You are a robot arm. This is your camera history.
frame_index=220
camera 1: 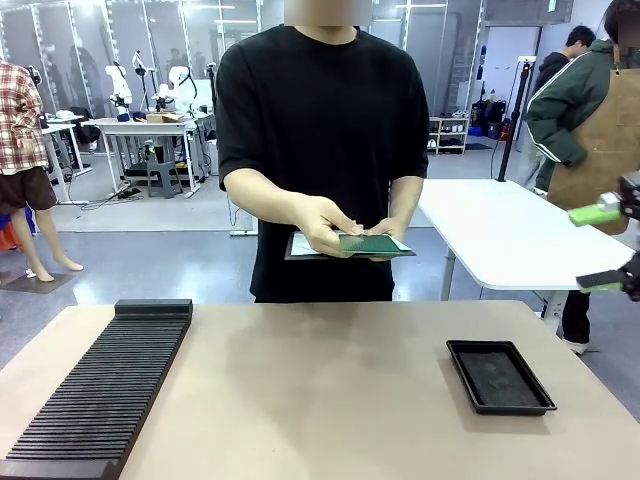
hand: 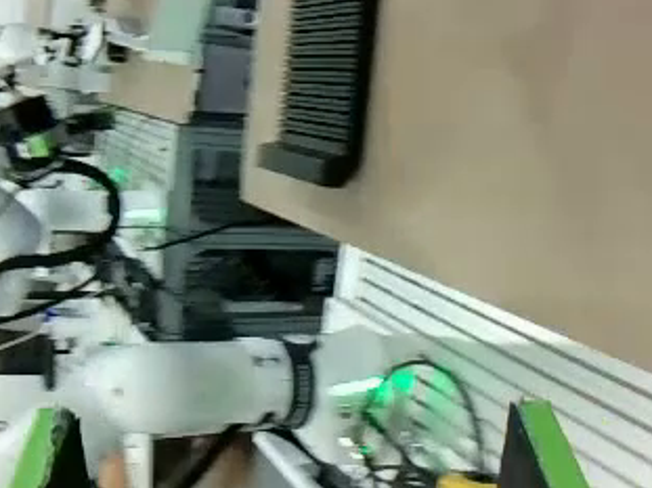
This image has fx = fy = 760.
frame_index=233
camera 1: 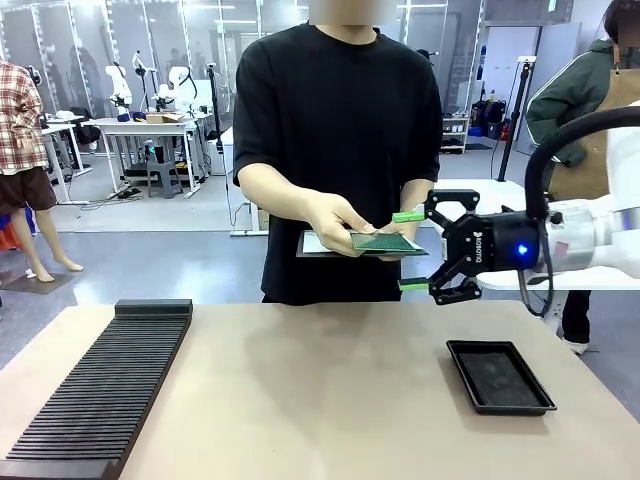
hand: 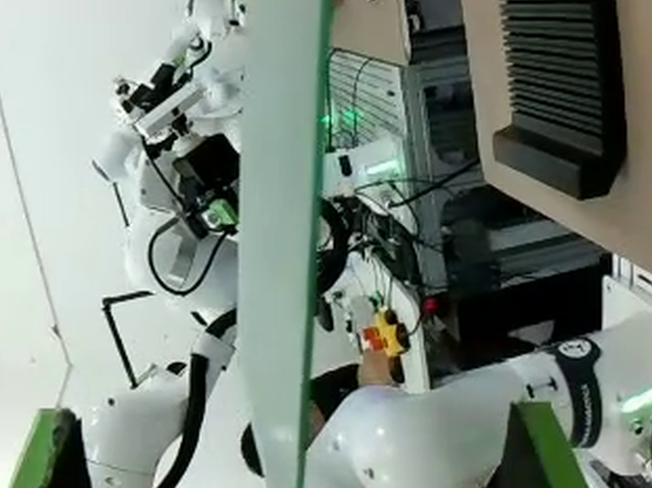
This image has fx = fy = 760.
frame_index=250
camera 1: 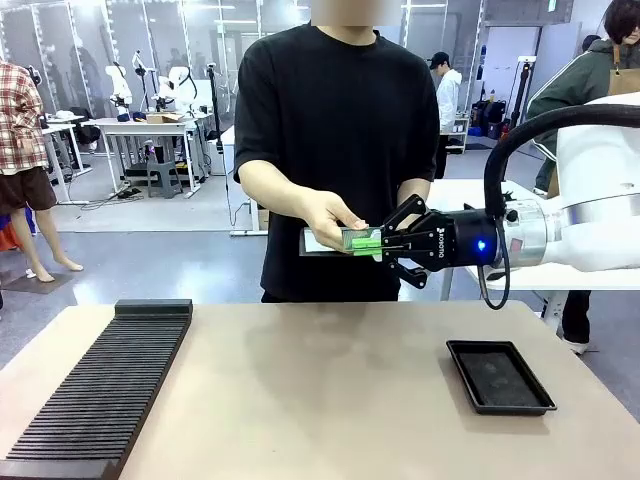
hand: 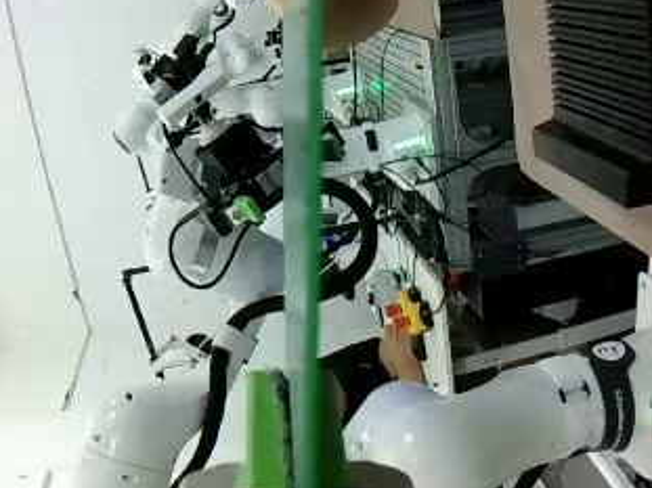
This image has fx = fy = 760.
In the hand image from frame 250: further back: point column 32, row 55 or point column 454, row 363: point column 32, row 55
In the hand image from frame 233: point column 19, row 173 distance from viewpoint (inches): 181.6
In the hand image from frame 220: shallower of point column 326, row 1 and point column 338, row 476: point column 326, row 1
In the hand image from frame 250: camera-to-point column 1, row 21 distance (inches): 167.1
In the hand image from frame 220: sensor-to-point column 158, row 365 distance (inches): 34.0
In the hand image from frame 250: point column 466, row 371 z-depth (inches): 83.3
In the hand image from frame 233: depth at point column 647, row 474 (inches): 32.9
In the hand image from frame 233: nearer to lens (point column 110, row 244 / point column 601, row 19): point column 601, row 19
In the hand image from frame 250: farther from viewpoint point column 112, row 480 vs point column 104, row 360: point column 104, row 360
